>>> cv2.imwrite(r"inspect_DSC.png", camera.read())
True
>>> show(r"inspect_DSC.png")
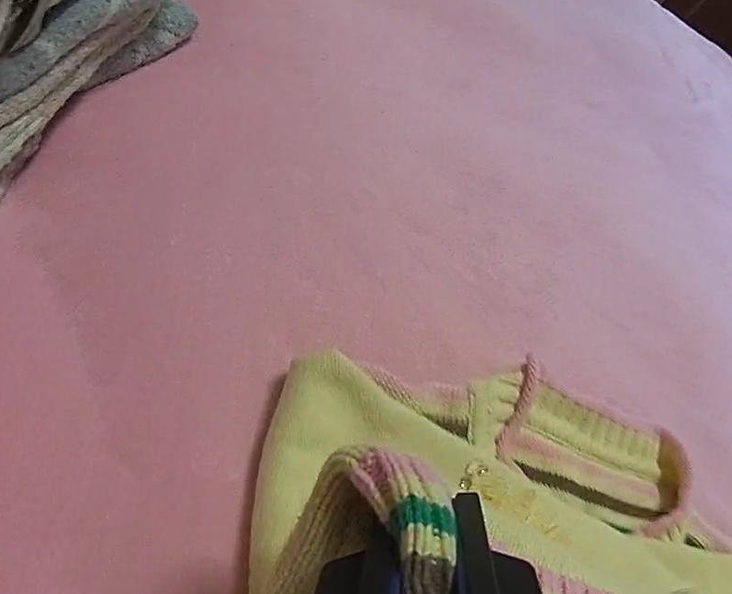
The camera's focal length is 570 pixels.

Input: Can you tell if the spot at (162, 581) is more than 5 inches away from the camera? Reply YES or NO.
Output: YES
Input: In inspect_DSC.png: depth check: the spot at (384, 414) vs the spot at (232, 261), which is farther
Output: spot at (232, 261)
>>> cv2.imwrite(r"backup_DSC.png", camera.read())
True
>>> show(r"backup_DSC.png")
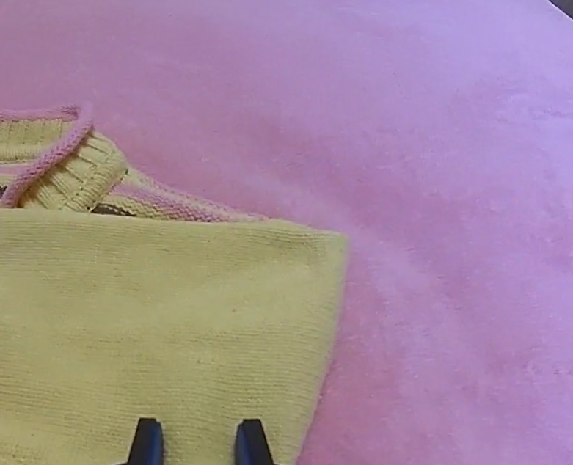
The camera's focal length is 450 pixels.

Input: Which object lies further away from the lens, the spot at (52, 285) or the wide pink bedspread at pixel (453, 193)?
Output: wide pink bedspread at pixel (453, 193)
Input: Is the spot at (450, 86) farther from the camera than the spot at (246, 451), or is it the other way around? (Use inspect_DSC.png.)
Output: spot at (450, 86)
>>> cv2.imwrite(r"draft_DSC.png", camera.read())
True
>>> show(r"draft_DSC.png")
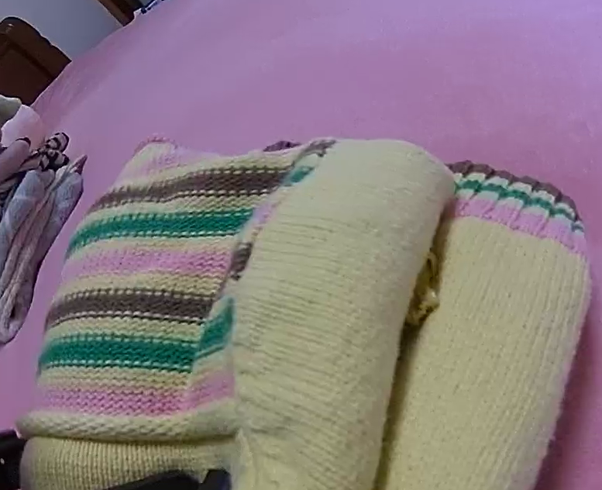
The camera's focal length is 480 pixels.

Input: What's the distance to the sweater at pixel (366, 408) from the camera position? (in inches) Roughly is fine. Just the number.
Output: 3
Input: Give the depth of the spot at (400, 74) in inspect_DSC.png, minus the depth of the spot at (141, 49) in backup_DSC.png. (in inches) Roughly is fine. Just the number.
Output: 5
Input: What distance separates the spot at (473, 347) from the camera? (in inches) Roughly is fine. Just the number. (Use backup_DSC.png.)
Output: 6
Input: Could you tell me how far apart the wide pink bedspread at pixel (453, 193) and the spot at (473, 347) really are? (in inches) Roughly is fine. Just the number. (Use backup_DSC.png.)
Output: 3
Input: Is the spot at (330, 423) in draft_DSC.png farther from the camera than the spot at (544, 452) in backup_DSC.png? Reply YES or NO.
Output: NO
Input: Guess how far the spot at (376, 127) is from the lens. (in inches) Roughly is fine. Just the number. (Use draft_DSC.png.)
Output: 10
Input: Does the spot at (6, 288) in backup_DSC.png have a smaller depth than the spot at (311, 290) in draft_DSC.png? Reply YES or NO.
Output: NO
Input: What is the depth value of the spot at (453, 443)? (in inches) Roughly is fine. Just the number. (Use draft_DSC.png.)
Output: 3
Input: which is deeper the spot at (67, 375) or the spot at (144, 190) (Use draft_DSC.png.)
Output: spot at (144, 190)
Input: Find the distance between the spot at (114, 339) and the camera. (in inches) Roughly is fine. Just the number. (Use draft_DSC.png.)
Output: 5
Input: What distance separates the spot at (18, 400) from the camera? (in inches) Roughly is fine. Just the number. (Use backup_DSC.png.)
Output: 4
